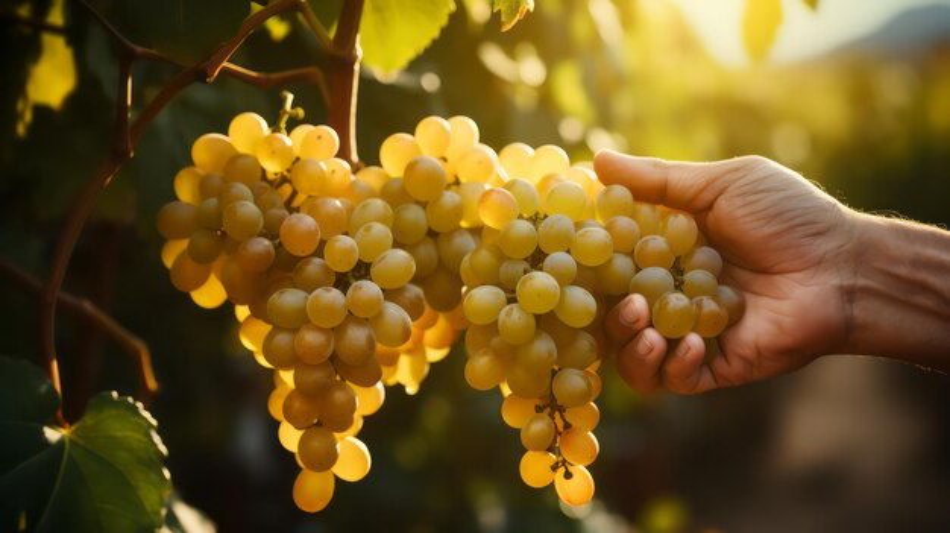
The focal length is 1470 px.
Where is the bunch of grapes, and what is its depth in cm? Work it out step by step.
Position in the image: (427, 281)
Opposite edges: (167, 245), (732, 322)
Span in the image = √((732 - 167)² + (322 - 245)²) = 570 px
Physical span ≈ 25.0 cm
Depth = focal length · physical span / span in the image = 1470 · 25.0 / 570 = 64.5 cm
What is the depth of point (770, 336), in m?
0.703
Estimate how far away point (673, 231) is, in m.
0.671
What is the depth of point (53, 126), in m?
0.842
